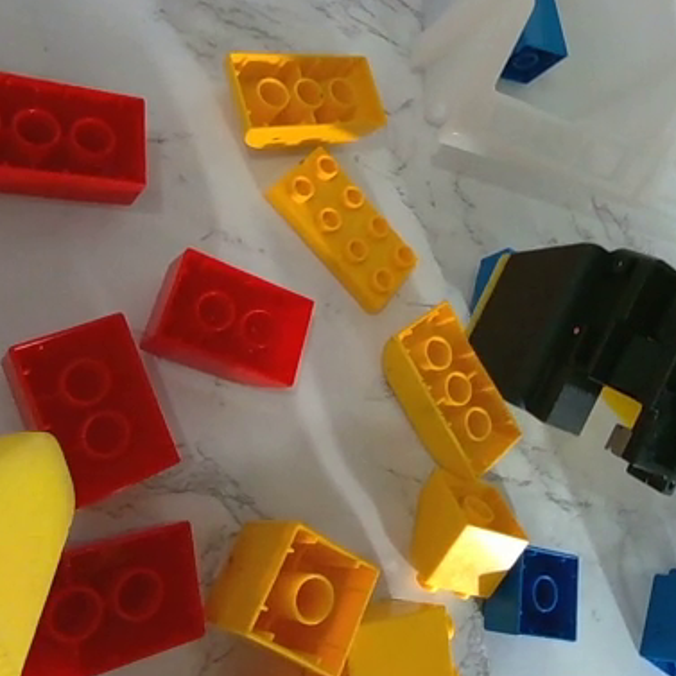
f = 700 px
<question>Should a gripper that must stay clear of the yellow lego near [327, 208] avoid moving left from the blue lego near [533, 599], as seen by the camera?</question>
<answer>Yes</answer>
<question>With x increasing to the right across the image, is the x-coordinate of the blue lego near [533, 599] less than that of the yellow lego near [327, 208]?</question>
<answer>No</answer>
